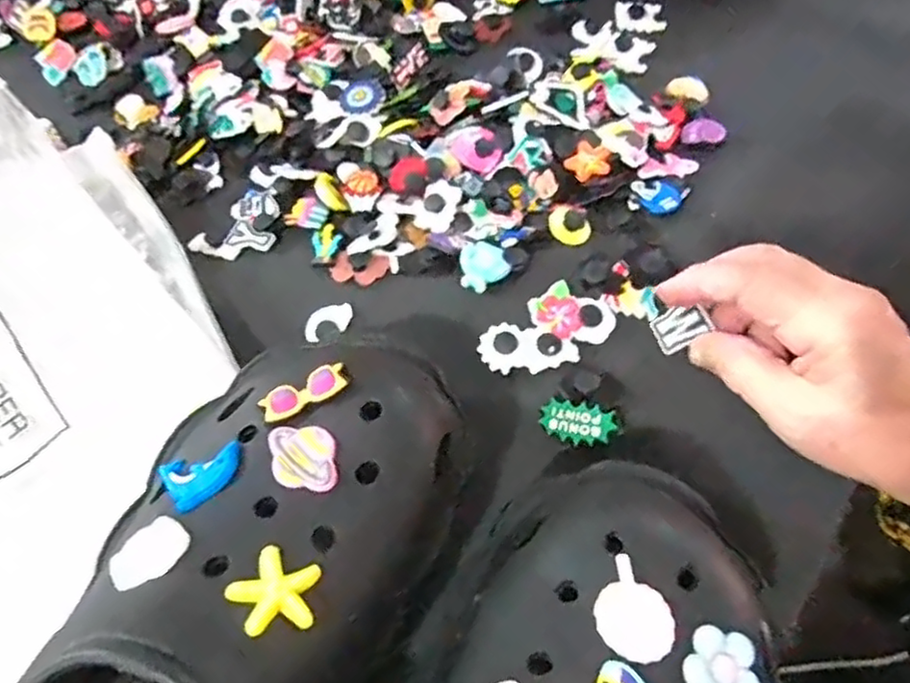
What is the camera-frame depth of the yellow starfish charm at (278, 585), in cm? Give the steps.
Edge pixels: (227, 585), (314, 585)
Real span across the line of sight ≈ 2.5 cm
Span in the image = 314 - 227 = 87 px
Focal length ≈ 670 px
Depth = focal length × real span / span in the image = 670 × 2.5 / 87 = 19.3 cm
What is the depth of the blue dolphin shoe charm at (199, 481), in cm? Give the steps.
Edge pixels: (161, 484), (242, 454)
Real span across the line of sight ≈ 2.9 cm
Span in the image = √((242 - 161)² + (484 - 454)²) = 86 px
Depth = focal length × real span / span in the image = 670 × 2.9 / 86 = 22.6 cm
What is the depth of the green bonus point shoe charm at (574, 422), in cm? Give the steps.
Edge pixels: (539, 418), (620, 428)
Real span across the line of sight ≈ 3.6 cm
Span in the image = √((620 - 539)² + (428 - 418)²) = 82 px
Depth = focal length × real span / span in the image = 670 × 3.6 / 82 = 29.4 cm
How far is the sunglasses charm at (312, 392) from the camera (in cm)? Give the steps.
Edge pixels: (264, 416), (347, 375)
Real span across the line of sight ≈ 3.2 cm
Span in the image = √((347 - 264)² + (416 - 375)²) = 93 px
Depth = focal length × real span / span in the image = 670 × 3.2 / 93 = 23.1 cm
